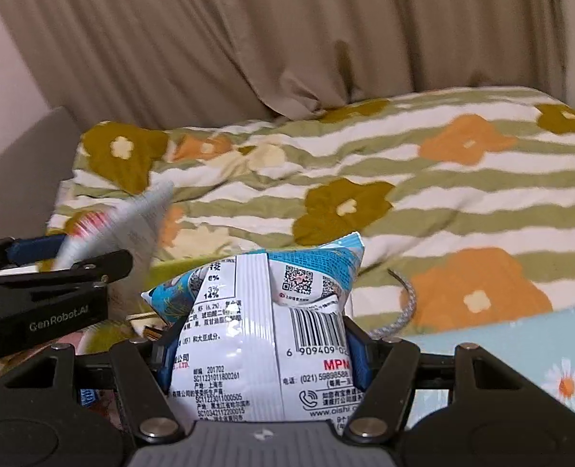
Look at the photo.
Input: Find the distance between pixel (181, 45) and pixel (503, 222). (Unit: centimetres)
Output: 121.9
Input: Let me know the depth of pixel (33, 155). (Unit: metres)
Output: 1.116
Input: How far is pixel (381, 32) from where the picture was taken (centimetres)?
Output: 108.1
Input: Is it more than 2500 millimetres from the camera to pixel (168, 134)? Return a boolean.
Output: False
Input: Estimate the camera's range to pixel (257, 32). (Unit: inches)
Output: 42.4
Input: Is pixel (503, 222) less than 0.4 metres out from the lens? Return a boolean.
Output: False
